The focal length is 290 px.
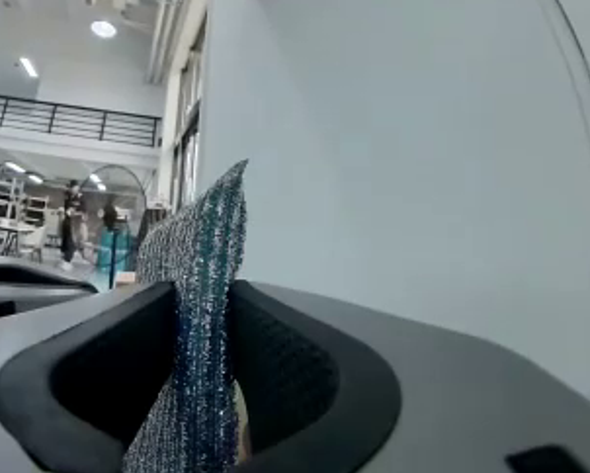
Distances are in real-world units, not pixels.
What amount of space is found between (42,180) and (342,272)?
21.386 feet

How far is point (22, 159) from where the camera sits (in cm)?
430.7

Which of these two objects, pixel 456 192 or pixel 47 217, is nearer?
pixel 456 192

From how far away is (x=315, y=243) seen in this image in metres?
0.910

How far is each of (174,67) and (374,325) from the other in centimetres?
618.3

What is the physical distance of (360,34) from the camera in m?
0.690

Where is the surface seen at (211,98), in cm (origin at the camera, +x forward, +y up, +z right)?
(203.4, 104.2, -61.5)

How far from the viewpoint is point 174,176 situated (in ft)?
16.286

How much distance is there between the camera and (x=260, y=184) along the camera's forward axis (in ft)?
4.059

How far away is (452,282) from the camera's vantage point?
0.544 m

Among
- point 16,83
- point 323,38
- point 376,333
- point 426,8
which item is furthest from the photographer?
point 16,83

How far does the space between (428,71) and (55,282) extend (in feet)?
2.258

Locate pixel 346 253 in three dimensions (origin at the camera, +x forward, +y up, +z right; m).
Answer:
(0.792, -0.043, 0.130)

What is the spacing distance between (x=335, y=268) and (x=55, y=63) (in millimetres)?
6727

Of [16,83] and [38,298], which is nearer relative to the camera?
[38,298]

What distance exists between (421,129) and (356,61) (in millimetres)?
295

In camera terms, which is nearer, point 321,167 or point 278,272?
point 321,167

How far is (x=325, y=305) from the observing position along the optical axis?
9.6 centimetres

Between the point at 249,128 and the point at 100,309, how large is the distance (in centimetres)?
140.4

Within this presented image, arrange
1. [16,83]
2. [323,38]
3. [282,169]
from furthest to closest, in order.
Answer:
1. [16,83]
2. [282,169]
3. [323,38]

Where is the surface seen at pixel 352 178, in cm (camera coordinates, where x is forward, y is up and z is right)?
(77.0, 14.1, 15.0)

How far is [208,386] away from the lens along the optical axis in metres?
0.112

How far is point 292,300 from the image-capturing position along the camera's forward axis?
0.100m
